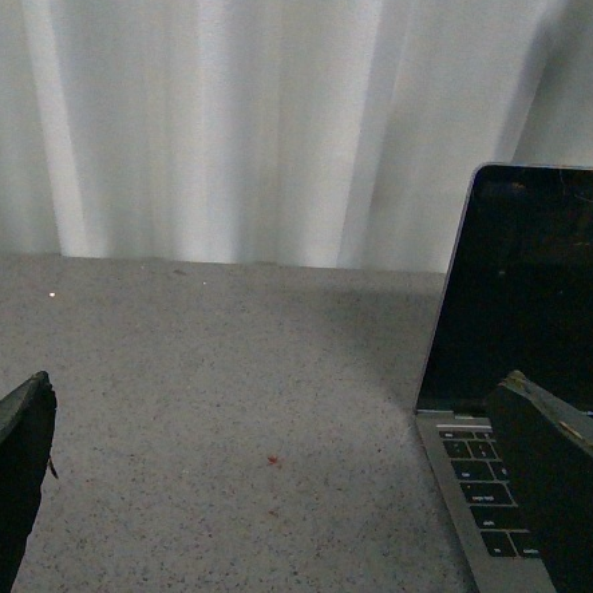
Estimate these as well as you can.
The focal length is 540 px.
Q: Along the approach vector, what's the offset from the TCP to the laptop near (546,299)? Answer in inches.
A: 9.6 inches
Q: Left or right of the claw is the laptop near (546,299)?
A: Right
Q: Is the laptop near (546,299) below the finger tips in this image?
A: No
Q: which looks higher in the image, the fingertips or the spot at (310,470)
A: The fingertips
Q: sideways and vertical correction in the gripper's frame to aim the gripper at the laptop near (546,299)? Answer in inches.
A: 8.7 inches right and 5.2 inches down
